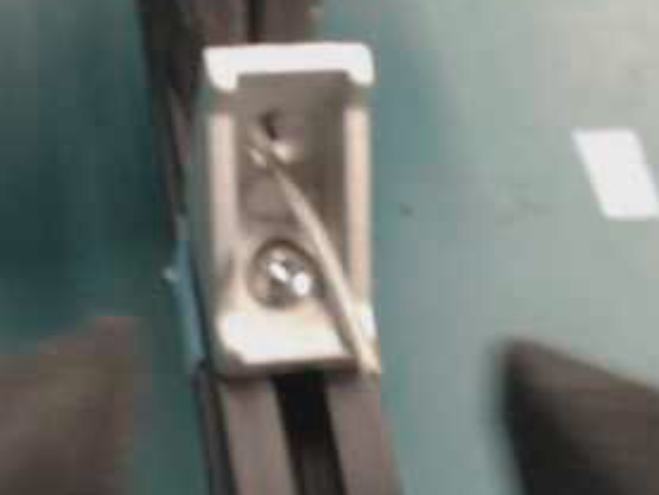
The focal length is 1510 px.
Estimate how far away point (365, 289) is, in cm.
17.8
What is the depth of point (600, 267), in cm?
23.9
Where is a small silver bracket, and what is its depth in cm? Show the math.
Position in the image: (281, 179)
Endpoints: (279, 46), (284, 370)
Size in the image = √((284 − 279)² + (370 − 46)²) = 324 px
Real size ≈ 3.7 cm
Depth = focal length × real size ÷ size in the image = 1510 × 3.7 ÷ 324 = 17.2 cm
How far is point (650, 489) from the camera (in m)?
0.11
